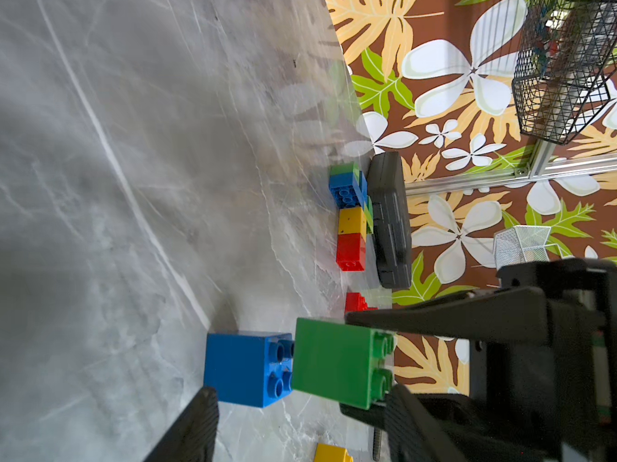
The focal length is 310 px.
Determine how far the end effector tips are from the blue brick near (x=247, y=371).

The blue brick near (x=247, y=371) is located 7.2 cm from the end effector's fingertips.

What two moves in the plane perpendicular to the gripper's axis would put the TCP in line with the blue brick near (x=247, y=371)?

Aligning the claw with the blue brick near (x=247, y=371) in the gripper's own frame takes 2.8 cm left and 4.5 cm down.

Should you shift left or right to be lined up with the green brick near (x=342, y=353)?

Relative to my fingers, the green brick near (x=342, y=353) is on my right.

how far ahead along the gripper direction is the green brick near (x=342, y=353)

The fingertips would draw level with the green brick near (x=342, y=353) after a forward move of 3.9 cm.

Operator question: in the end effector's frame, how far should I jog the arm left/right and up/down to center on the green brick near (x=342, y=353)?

The sideways and vertical offset from the gripper's axis to the green brick near (x=342, y=353) is 1.8 cm right and 2.2 cm down.

